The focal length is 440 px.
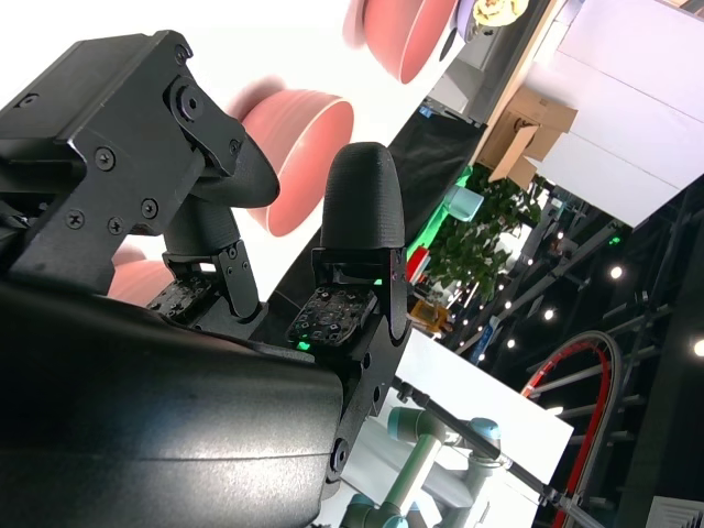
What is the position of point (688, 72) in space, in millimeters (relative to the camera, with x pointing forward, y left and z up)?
(1836, -1424, 836)

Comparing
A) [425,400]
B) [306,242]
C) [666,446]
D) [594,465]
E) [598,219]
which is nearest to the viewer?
[306,242]

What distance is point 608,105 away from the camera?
2.084m

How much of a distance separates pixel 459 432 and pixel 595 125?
182.1cm

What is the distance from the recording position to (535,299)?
5229 mm

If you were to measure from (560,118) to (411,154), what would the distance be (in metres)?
1.425

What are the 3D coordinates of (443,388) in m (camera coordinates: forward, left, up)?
(2.147, -0.438, -0.603)

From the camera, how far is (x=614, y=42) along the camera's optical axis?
1875mm

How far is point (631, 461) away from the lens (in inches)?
135.71

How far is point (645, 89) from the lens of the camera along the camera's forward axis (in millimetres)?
1961

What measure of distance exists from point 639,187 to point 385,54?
8.048ft

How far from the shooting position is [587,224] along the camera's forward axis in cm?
495.6

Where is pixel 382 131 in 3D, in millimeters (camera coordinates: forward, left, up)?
(733, -45, 229)

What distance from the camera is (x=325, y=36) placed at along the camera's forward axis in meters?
0.380

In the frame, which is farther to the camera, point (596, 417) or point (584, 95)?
point (596, 417)

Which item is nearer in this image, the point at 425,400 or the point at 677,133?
the point at 425,400

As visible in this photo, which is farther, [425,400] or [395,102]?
[425,400]

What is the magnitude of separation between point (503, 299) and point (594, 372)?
1295mm

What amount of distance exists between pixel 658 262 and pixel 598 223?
77.6 cm

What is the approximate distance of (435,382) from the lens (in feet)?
7.097

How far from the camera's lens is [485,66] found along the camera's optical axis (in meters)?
1.970

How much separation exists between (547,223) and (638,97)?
3.271 metres

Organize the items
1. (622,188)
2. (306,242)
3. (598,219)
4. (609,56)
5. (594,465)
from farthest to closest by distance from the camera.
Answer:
(598,219) → (594,465) → (622,188) → (609,56) → (306,242)
